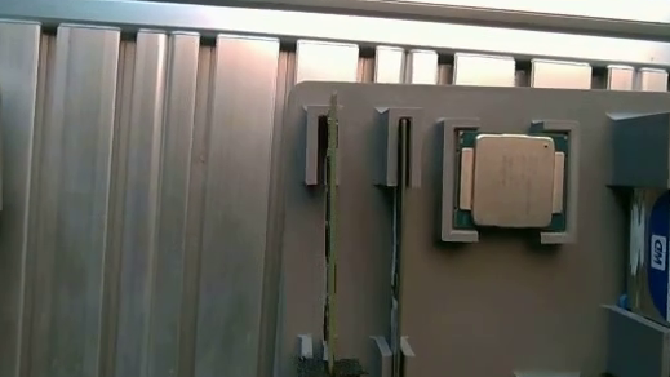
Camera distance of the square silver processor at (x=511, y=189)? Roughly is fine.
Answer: 23 cm.
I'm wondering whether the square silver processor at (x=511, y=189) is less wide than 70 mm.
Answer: Yes.
